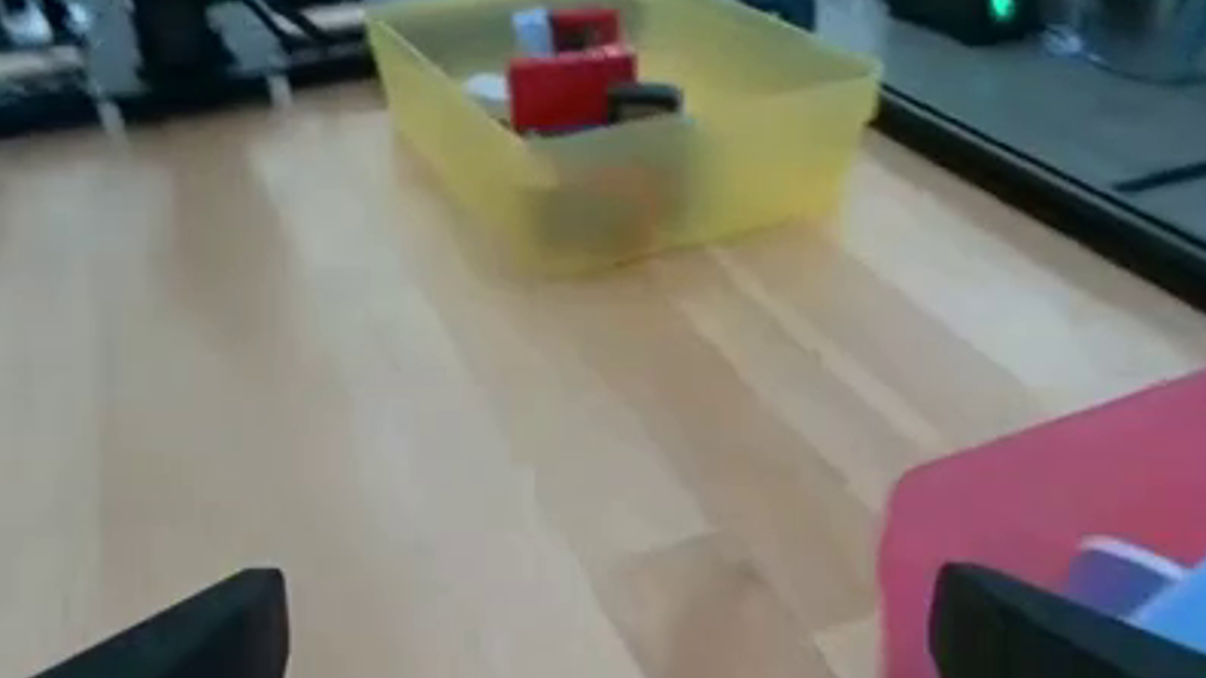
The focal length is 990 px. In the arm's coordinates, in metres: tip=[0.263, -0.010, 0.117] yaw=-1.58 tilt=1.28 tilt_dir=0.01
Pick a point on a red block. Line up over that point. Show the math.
Red block: at (557, 83)
Going straight down, the gripper lands: below the picture
Gap right in the picture ≈ -0.005 m
Gap up in the picture ≈ 0.407 m
Picture right, in the arm's axes = (cos(yaw), sin(yaw)) = (cos(-1.58), sin(-1.58)) = (-0.009, -1.000)
Picture up, in the arm's axes = (-sin(yaw), cos(yaw)) = (1.000, -0.009)
Move = gap right · picture right + gap up · picture up = -0.005 · (-0.009, -1.000) + 0.407 · (1.000, -0.009) = (0.407, 0.001) m
Target = tip + move = (0.263, -0.010) + (0.407, 0.001) = (0.670, -0.009) m
Distance to move = √(0.407² + 0.001²) = 0.407 m
Lined up already (within 0.02 m)? 0.407 ≥ 0.02, so no
